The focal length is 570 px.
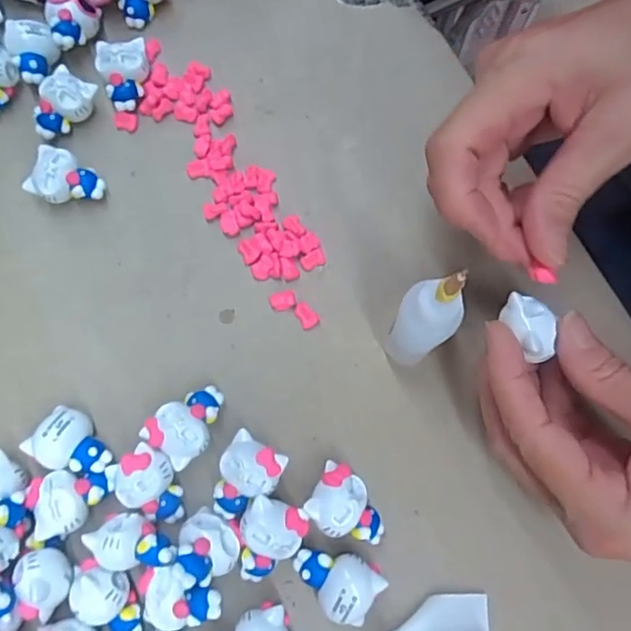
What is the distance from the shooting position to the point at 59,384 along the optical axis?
26.2 cm

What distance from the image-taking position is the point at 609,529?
0.627ft

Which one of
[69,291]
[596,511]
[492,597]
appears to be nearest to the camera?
[596,511]

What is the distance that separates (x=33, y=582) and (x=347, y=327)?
0.541 ft

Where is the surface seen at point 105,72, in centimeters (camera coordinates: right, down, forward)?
(-10.5, -12.2, 28.1)

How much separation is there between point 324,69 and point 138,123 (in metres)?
0.101

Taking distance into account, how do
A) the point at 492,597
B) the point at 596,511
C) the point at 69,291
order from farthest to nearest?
the point at 69,291
the point at 492,597
the point at 596,511

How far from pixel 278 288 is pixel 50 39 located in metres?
0.173

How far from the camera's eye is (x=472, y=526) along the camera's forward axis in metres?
0.249

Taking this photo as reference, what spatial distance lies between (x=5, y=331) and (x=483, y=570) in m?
0.242

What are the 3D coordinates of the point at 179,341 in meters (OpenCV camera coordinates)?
(-0.064, 0.012, 0.268)

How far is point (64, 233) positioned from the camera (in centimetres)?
28.0

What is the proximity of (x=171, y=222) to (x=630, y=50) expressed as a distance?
0.667ft

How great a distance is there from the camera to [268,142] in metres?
0.289

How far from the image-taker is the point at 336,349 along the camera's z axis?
0.270m

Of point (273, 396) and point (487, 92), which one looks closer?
point (487, 92)

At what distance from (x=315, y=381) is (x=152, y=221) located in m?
0.113

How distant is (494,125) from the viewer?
0.193 metres

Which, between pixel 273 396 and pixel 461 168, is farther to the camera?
pixel 273 396

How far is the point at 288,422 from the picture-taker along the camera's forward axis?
0.859ft

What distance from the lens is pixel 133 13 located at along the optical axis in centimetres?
29.6

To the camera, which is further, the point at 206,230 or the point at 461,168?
the point at 206,230

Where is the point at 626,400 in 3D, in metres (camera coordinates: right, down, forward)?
(0.110, 0.030, 0.205)
